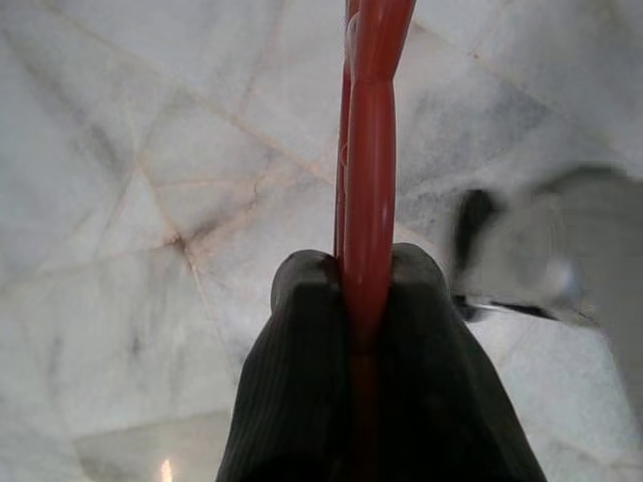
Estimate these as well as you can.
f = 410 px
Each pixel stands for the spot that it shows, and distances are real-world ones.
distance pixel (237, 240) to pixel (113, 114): 0.285 meters
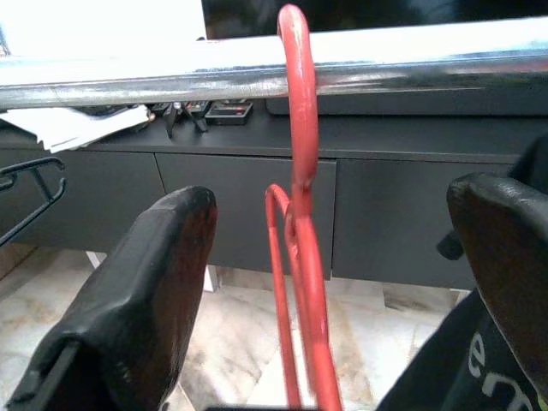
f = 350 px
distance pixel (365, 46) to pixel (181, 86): 0.074 meters
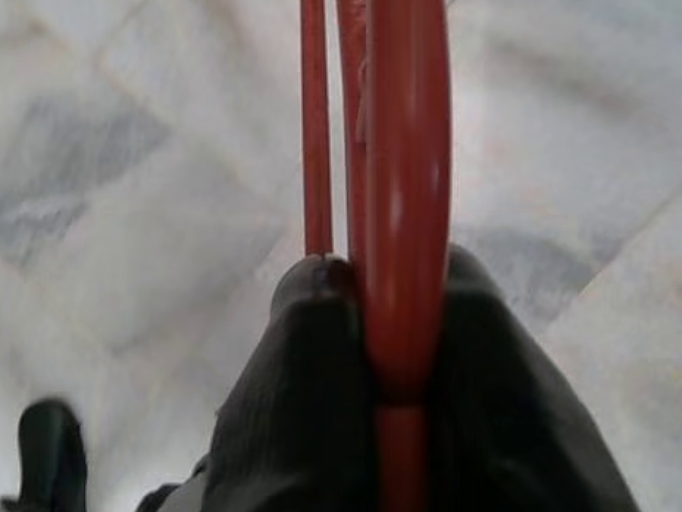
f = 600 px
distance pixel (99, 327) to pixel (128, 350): 0.044 meters
